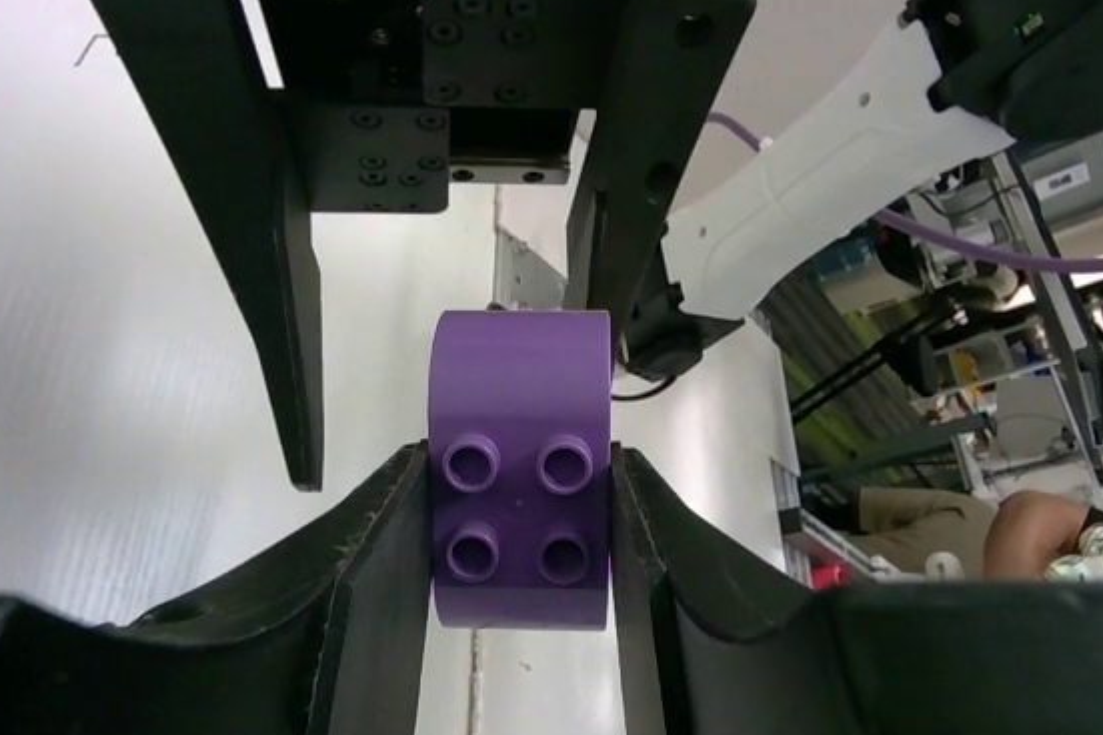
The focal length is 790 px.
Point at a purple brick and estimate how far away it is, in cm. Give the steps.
Location: (519, 379)
Edge pixels: (519, 313), (519, 627)
Size in pixels = 627 - 313 = 314 px
True size ≈ 5.8 cm
Depth = focal length * true size / size in pixels = 790 * 5.8 / 314 = 14.6 cm
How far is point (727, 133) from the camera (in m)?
0.802
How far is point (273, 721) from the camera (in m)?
0.063
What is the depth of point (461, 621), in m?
0.145
